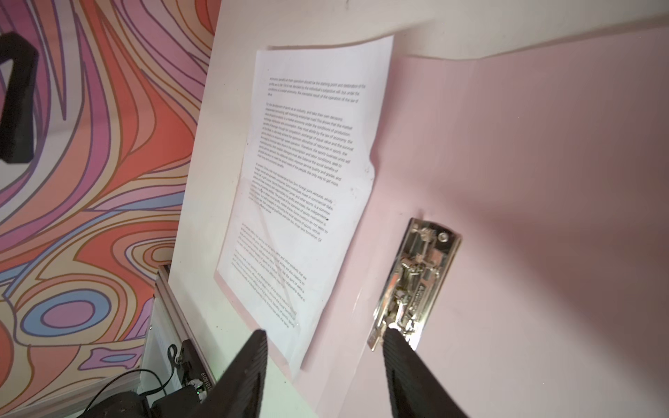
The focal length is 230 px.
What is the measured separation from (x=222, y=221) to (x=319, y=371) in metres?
0.246

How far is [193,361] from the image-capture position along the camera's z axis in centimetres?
38.7

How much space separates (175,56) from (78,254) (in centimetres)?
40.7

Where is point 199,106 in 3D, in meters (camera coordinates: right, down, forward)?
(-0.268, -0.209, 0.507)

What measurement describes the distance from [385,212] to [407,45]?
0.416 ft

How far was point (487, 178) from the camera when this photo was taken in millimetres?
148

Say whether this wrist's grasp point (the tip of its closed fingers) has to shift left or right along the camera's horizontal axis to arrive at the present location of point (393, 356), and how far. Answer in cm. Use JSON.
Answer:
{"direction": "right", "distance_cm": 2.5}

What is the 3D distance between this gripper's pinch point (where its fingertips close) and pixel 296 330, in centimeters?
17.1

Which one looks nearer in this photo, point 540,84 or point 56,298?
point 540,84

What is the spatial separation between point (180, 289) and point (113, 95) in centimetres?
35.4

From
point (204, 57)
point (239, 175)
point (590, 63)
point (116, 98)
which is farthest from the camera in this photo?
point (204, 57)

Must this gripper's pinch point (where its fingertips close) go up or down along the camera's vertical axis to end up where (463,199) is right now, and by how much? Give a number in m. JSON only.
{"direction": "up", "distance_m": 0.056}

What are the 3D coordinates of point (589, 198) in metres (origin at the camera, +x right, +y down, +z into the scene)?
(0.136, -0.005, 0.119)

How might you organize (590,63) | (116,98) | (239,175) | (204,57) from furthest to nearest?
(204,57)
(116,98)
(239,175)
(590,63)

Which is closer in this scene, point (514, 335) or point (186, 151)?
point (514, 335)

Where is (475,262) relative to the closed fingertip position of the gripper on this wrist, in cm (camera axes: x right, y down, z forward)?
(9.9, -1.8, 5.5)

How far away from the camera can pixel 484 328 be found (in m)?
0.144

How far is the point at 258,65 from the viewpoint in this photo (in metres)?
0.326

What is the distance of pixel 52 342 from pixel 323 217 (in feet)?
2.119

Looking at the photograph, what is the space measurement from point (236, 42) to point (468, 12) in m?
0.340

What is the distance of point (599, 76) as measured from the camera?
11.9 centimetres

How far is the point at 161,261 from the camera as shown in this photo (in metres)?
0.565

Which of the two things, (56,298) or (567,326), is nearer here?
(567,326)

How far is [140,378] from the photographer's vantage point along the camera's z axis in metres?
0.601

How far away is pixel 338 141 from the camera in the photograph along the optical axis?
0.738 feet

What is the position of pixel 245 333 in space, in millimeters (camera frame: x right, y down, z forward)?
(-103, 155, 311)

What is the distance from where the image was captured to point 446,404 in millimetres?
58
